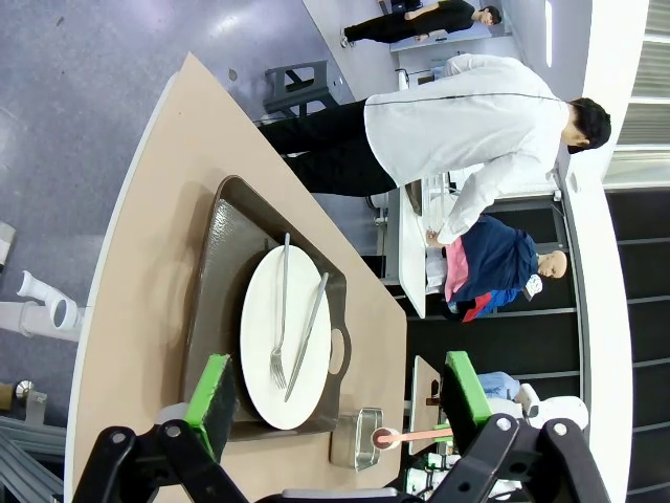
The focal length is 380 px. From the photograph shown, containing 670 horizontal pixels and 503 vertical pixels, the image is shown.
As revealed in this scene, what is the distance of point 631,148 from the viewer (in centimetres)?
417.6

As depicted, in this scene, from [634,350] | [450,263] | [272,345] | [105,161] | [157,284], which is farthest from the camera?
[634,350]

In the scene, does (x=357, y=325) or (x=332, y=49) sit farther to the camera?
(x=332, y=49)

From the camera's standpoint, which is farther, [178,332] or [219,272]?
[219,272]

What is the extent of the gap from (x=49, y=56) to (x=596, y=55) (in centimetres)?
405.3

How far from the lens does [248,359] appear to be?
427 mm

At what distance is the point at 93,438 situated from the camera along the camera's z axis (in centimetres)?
23.6

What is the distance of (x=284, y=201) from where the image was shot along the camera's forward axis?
1.862 feet

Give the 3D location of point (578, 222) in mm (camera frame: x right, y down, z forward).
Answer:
(3325, -467, 4426)

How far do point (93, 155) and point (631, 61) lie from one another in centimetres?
420.4

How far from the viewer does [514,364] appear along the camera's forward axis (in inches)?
166.51

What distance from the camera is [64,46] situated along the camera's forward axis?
90.1cm

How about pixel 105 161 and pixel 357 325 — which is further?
pixel 105 161

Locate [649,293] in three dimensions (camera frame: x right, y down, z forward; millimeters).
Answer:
(3962, 463, 3581)

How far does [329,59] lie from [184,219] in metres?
3.462

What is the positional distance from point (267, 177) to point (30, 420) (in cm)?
98.4

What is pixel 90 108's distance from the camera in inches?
41.05

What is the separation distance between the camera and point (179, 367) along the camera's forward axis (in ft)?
1.126

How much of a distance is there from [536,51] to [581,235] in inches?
115.51

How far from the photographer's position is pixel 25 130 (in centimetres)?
81.4

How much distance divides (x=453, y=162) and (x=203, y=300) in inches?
44.24

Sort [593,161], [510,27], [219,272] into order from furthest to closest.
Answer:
[510,27]
[593,161]
[219,272]

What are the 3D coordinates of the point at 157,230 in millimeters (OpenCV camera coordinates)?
(-167, -26, 334)
